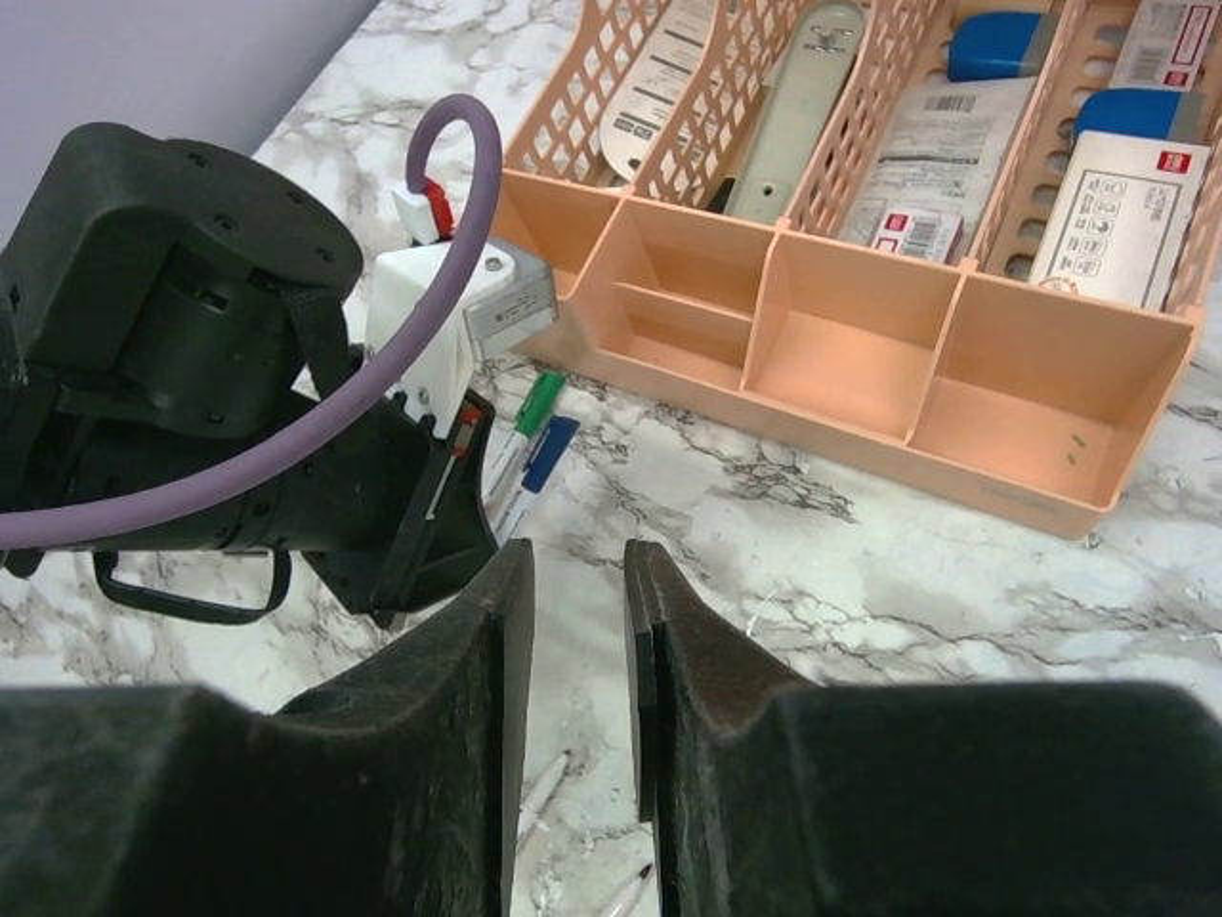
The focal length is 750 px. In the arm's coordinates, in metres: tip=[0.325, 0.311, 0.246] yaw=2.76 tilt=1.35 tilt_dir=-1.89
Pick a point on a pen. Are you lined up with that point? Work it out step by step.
Pen: pixel (638, 883)
Where the gripper would land, going straight down: (729, 709)
Error right in the image ~ -0.046 m
Error up in the image ~ -0.071 m
Image right, in the arm's axes = (cos(yaw), sin(yaw)) = (cos(2.76), sin(2.76)) = (-0.928, 0.372)
Image up, in the arm's axes = (-sin(yaw), cos(yaw)) = (-0.372, -0.928)
Move = error right * image right + error up * image up = -0.046 * (-0.928, 0.372) + (-0.071) * (-0.372, -0.928) = (0.069, 0.049) m
Goal = tip + move = (0.325, 0.311) + (0.069, 0.049) = (0.394, 0.360) m
Length of the move = sqrt(0.069**2 + 0.049**2) = 0.085 m
Lined up (within 0.02 m)? 0.085 >= 0.02, so no
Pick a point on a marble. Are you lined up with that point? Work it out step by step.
Marble: pixel (863, 577)
Where the gripper would land, going straight down: (729, 709)
Error right in the image ~ 0.068 m
Error up in the image ~ 0.055 m
Image right, in the arm's axes = (cos(yaw), sin(yaw)) = (cos(2.76), sin(2.76)) = (-0.928, 0.372)
Image up, in the arm's axes = (-sin(yaw), cos(yaw)) = (-0.372, -0.928)
Move = error right * image right + error up * image up = 0.068 * (-0.928, 0.372) + 0.055 * (-0.372, -0.928) = (-0.084, -0.026) m
Goal = tip + move = (0.325, 0.311) + (-0.084, -0.026) = (0.241, 0.285) m
Length of the move = sqrt((-0.084)**2 + (-0.026)**2) = 0.088 m
Lined up (within 0.02 m)? 0.088 >= 0.02, so no
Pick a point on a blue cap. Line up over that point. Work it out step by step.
Blue cap: pixel (558, 434)
Where the gripper would land, going straight down: (729, 709)
Error right in the image ~ -0.084 m
Error up in the image ~ 0.152 m
Image right, in the arm's axes = (cos(yaw), sin(yaw)) = (cos(2.76), sin(2.76)) = (-0.928, 0.372)
Image up, in the arm's axes = (-sin(yaw), cos(yaw)) = (-0.372, -0.928)
Move = error right * image right + error up * image up = -0.084 * (-0.928, 0.372) + 0.152 * (-0.372, -0.928) = (0.021, -0.172) m
Goal = tip + move = (0.325, 0.311) + (0.021, -0.172) = (0.346, 0.139) m
Length of the move = sqrt(0.021**2 + (-0.172)**2) = 0.173 m
Lined up before the move (within 0.02 m)? 0.173 >= 0.02, so no
